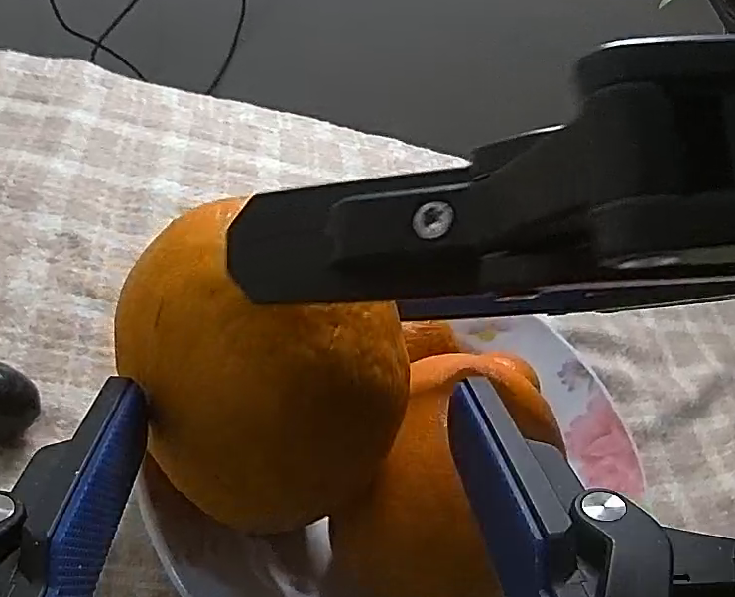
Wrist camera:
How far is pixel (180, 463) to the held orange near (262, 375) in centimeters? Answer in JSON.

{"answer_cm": 2.8}

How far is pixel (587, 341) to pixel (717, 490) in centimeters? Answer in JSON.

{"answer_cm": 11.0}

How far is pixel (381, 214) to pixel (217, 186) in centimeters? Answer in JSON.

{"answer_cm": 21.1}

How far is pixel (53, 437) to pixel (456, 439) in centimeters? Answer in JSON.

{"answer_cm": 12.2}

